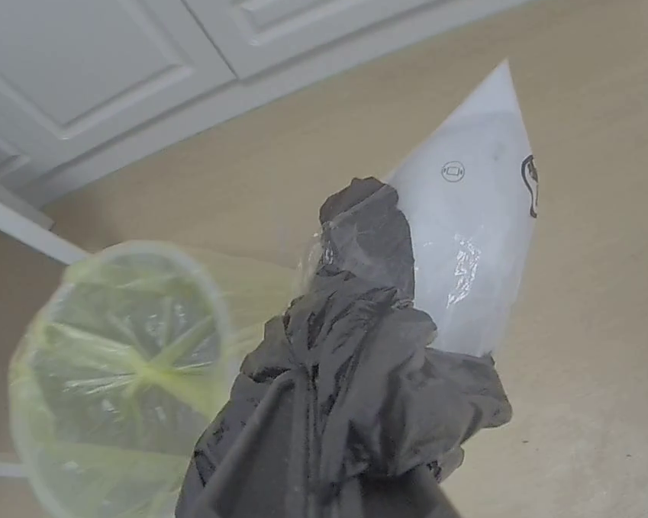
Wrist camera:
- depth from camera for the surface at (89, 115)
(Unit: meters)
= 0.593
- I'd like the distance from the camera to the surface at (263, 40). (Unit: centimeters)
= 53.1
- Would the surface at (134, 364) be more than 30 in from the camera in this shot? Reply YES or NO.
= NO
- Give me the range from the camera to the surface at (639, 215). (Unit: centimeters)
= 39.5
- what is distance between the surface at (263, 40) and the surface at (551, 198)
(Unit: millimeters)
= 462
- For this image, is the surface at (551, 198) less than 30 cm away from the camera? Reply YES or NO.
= NO
